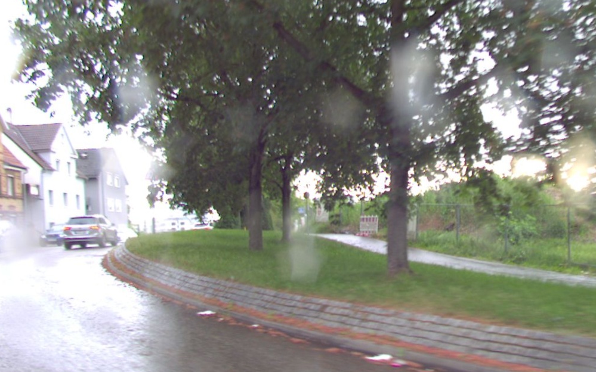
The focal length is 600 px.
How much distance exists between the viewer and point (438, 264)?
16.2 meters

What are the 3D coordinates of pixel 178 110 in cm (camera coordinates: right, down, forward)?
(-396, -243, 2076)

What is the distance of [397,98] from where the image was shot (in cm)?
1057

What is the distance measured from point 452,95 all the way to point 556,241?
1386cm

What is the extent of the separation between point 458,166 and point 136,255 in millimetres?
9654

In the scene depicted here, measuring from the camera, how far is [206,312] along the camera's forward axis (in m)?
10.3

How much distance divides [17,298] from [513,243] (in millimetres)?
17071

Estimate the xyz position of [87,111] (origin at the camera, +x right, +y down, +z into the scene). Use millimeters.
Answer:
(-5834, -2001, 17632)

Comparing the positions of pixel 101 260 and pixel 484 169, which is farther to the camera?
pixel 101 260

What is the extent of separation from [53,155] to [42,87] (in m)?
37.9

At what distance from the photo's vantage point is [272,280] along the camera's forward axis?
10363mm

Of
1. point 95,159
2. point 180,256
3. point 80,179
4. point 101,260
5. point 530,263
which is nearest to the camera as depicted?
point 180,256

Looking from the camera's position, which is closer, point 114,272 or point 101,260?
point 114,272

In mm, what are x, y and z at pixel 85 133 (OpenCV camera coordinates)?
(-7138, -1708, 21245)

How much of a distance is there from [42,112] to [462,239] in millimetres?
15878

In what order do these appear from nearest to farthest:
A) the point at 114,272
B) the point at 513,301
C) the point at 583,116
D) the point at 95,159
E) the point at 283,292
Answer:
the point at 513,301 < the point at 583,116 < the point at 283,292 < the point at 114,272 < the point at 95,159

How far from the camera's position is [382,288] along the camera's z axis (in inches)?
340

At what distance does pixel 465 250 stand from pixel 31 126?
4512 centimetres

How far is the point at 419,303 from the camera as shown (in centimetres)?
756

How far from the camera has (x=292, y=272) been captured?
1153 centimetres

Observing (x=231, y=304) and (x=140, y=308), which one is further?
(x=140, y=308)

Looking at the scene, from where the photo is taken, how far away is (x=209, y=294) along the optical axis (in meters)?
10.9

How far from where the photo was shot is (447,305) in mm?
7187
